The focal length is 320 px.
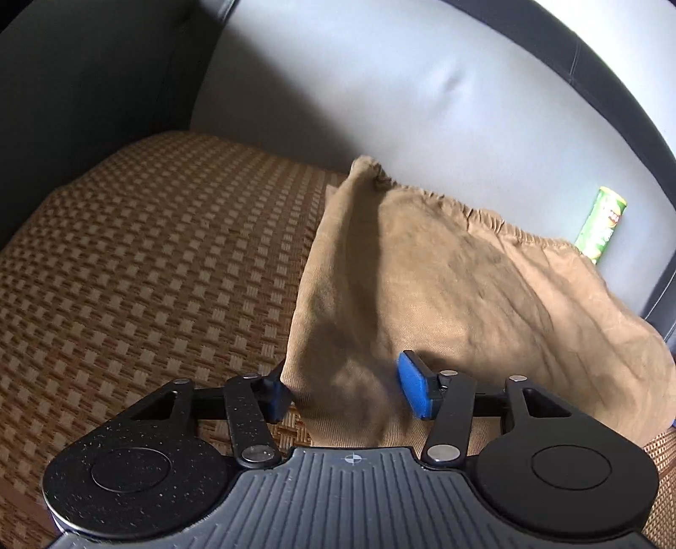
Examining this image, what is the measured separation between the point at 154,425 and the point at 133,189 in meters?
0.26

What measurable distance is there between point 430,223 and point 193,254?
0.19m

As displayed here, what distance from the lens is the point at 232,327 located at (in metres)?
0.19

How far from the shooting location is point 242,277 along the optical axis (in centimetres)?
21.9

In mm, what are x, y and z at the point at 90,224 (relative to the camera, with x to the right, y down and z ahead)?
(-211, -51, 191)

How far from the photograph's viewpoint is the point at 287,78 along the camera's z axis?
14.99 inches

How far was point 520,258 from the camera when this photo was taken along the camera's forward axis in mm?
273

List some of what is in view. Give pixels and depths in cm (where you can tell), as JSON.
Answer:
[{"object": "brown garment", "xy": [444, 296]}, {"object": "woven seat mat", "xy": [148, 275], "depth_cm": 18.7}]

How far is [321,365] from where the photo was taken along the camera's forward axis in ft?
0.43

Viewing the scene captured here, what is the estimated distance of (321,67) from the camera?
0.37 m

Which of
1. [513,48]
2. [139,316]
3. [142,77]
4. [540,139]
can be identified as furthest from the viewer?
[540,139]

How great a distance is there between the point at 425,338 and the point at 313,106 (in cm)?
39.1

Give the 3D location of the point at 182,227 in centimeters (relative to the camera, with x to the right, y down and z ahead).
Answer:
(-13.3, -4.7, 22.8)

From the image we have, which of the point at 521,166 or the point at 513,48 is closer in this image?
the point at 513,48

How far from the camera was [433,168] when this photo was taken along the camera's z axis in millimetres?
465

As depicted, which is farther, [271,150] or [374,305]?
[271,150]

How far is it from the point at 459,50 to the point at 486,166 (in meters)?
0.20

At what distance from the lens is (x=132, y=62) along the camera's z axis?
0.785 feet
